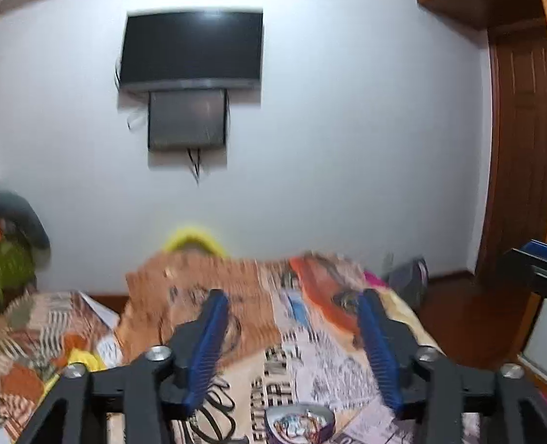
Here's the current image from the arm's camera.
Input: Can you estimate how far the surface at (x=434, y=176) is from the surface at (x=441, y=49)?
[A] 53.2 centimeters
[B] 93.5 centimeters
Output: B
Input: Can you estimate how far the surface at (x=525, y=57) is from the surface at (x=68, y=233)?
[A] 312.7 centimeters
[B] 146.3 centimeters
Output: A
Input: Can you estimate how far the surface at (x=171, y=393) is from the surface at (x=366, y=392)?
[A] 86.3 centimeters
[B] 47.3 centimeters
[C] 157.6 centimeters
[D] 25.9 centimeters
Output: B
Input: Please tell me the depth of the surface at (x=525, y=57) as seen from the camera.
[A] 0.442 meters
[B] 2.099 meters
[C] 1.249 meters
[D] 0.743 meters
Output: C
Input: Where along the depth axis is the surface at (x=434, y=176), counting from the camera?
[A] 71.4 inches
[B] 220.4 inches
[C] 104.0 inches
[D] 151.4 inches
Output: A
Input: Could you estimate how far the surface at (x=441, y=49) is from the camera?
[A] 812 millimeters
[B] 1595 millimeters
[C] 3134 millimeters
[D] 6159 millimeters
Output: B
